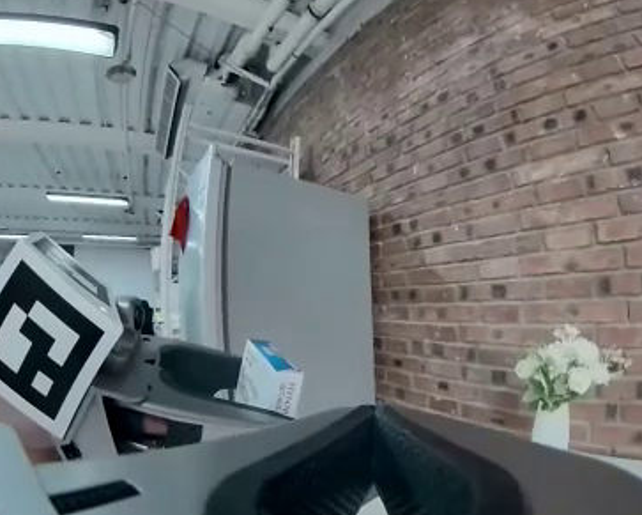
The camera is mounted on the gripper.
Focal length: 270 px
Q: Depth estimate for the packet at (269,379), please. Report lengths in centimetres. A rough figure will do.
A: Somewhere near 16 centimetres.
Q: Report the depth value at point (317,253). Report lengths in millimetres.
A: Maybe 802 millimetres.
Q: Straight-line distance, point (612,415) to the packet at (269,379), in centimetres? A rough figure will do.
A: 72 centimetres
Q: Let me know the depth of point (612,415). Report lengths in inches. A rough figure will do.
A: Estimated at 12 inches.
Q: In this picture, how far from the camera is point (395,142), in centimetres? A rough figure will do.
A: Its depth is about 95 centimetres.
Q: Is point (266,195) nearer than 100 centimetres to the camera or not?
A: yes
